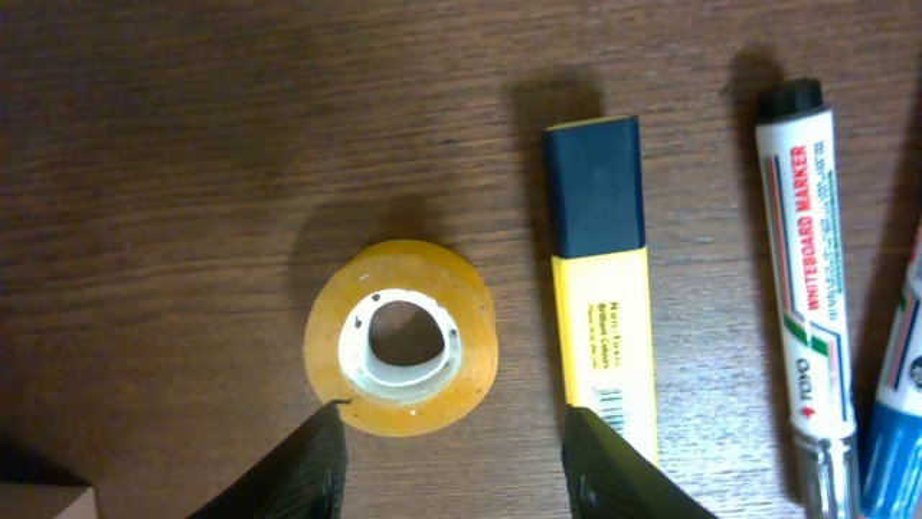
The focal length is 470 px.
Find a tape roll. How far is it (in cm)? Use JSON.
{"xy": [408, 401], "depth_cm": 13.6}
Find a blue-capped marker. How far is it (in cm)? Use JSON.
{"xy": [891, 454], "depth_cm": 13.7}
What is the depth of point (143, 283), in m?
0.152
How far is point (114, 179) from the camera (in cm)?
14.4
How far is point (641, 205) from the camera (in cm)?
12.0
